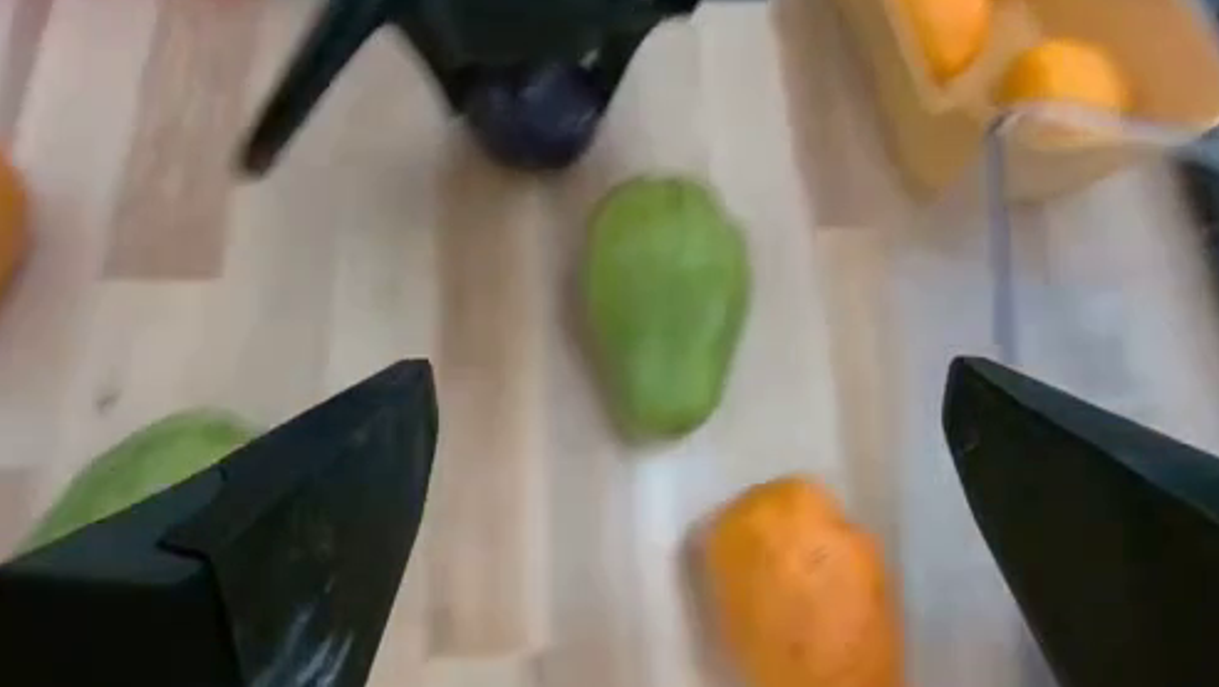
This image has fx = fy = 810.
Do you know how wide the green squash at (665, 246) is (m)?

approximately 0.062 m

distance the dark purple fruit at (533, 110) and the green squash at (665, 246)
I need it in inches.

approximately 3.2 in

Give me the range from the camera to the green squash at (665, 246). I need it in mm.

approximately 313 mm

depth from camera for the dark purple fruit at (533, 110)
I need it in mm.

approximately 336 mm

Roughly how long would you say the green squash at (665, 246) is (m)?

approximately 0.101 m

